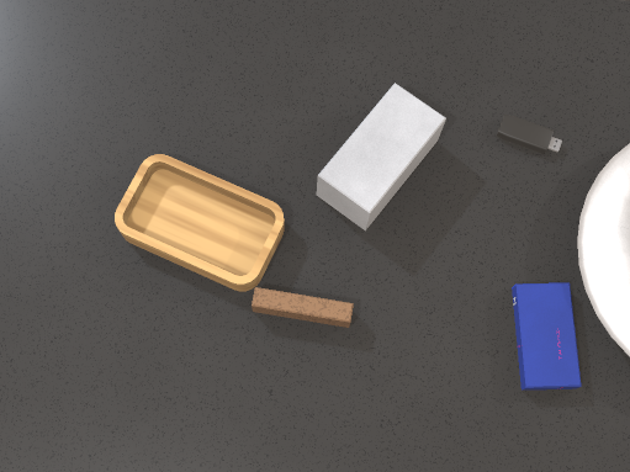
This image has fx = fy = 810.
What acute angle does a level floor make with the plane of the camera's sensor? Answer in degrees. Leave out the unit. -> 19
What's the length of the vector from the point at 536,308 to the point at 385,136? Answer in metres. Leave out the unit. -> 0.130
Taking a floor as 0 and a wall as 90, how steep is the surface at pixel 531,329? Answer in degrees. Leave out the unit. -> 0
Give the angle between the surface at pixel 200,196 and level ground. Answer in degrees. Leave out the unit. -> 0
